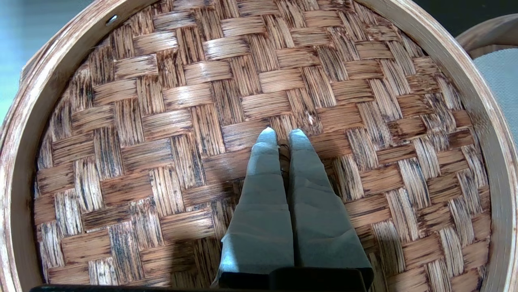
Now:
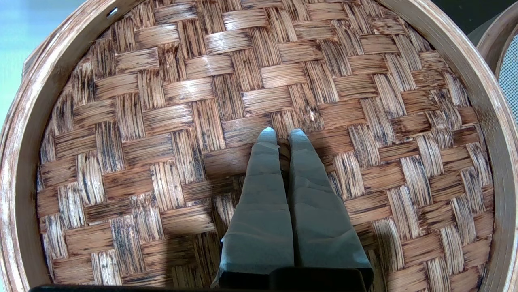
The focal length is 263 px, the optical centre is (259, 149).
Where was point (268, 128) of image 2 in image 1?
moved
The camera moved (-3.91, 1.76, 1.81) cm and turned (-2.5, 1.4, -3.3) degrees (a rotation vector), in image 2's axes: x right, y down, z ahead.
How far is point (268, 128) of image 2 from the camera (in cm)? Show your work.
Match in image 1: it moved, so can't triangulate
Depth ≈ 13.6 cm
